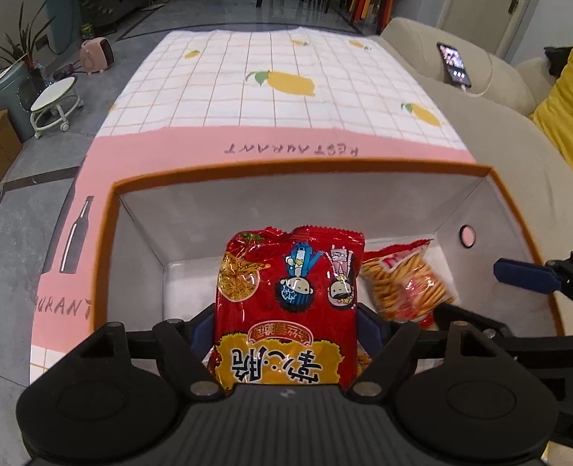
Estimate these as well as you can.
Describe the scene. A black gripper holds a shiny red packet with cartoon figures above a white box with an orange-brown rim, and another red and yellow packet lies inside. The box sits on a table covered with a pink and white grid-patterned cloth decorated with lemons. A beige seat with a phone on it is to the right, and a small white stool stands on the grey floor at the left.
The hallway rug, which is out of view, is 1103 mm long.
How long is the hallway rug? The hallway rug is 1103 mm long.
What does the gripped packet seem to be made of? It seems to be made of shiny plastic film.
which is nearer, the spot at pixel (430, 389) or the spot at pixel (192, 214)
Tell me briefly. That would be the spot at pixel (430, 389).
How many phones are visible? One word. One
